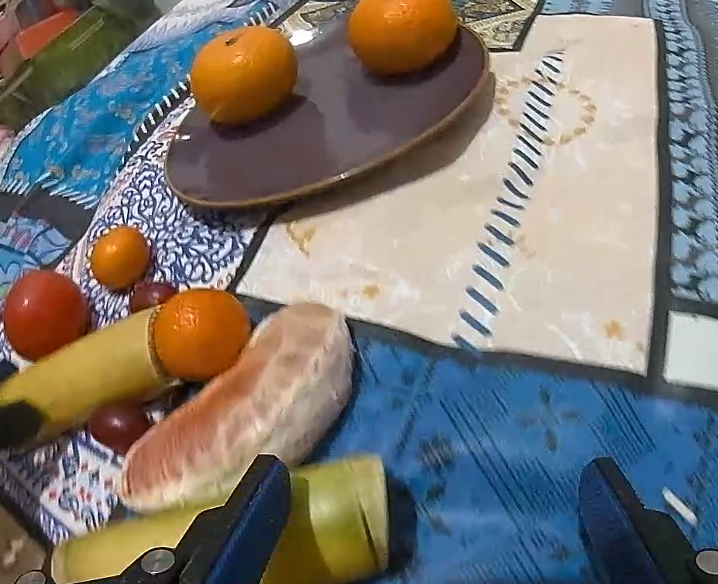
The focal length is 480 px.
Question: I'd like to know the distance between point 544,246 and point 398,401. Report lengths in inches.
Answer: roughly 3.3 inches

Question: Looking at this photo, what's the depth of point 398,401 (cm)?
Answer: roughly 15.7 centimetres

